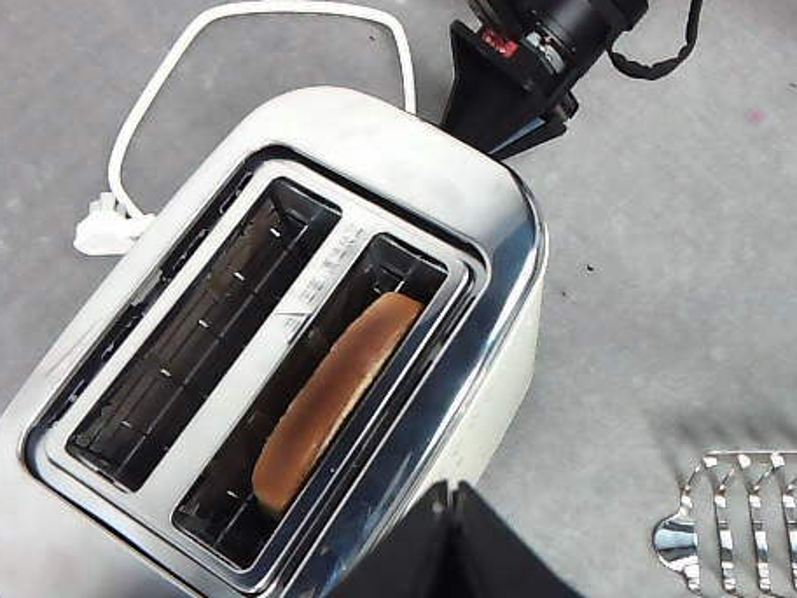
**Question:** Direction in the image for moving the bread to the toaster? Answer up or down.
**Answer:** down

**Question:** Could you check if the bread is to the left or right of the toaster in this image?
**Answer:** right

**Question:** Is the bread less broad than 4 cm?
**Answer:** yes

